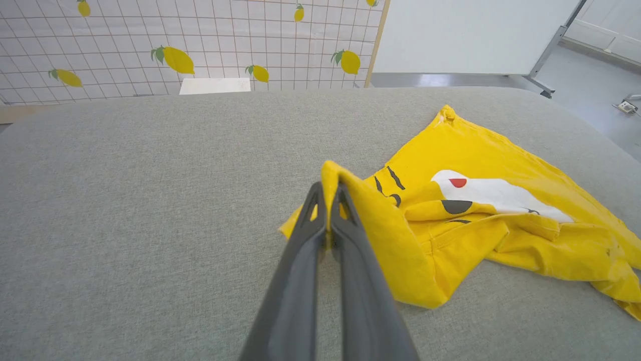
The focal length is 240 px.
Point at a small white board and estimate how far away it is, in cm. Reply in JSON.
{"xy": [197, 85], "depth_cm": 81.1}
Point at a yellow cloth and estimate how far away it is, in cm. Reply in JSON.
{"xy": [493, 206], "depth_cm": 24.2}
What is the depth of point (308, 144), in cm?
31.8
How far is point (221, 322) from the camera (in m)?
0.18
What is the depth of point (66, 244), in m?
0.20
